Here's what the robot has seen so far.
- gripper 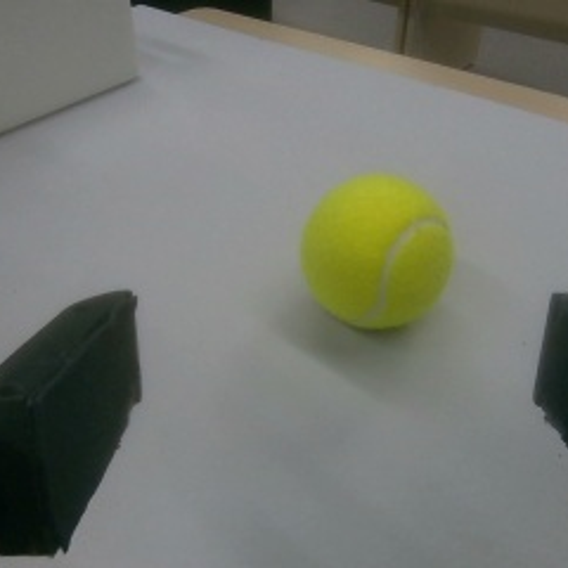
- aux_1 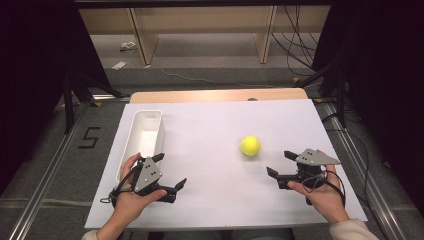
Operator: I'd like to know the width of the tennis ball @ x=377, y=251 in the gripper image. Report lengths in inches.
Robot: 2.5
